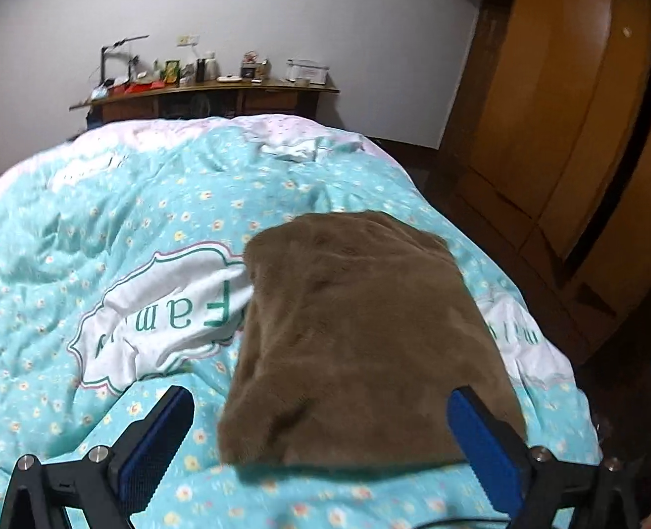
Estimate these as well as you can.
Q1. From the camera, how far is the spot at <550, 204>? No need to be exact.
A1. That's 121 cm.

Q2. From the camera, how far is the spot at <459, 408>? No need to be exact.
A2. That's 9 cm.

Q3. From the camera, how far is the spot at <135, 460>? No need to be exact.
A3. That's 6 cm.

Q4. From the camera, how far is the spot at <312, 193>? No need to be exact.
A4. That's 39 cm.

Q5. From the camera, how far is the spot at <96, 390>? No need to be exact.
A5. That's 22 cm.

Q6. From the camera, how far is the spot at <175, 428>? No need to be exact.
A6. That's 8 cm.

